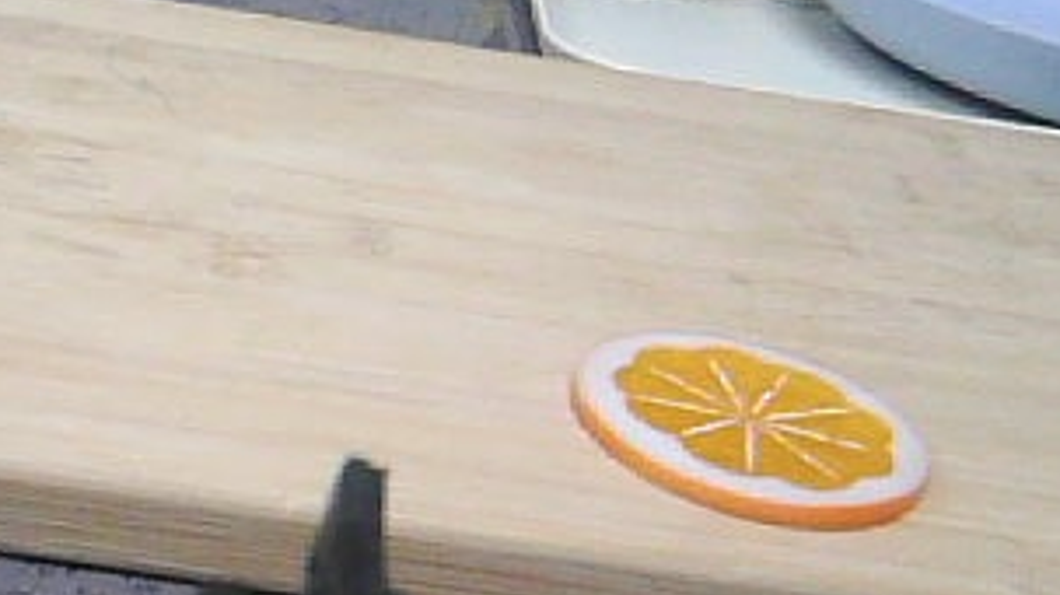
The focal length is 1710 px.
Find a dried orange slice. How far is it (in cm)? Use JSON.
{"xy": [746, 432], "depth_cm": 28.3}
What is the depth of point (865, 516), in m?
0.267
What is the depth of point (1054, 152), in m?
0.460
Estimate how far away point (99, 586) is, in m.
0.254
